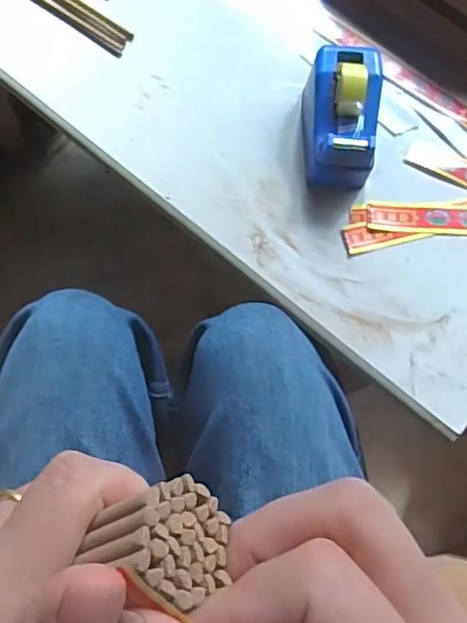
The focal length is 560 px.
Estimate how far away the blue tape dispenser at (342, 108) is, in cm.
45.0
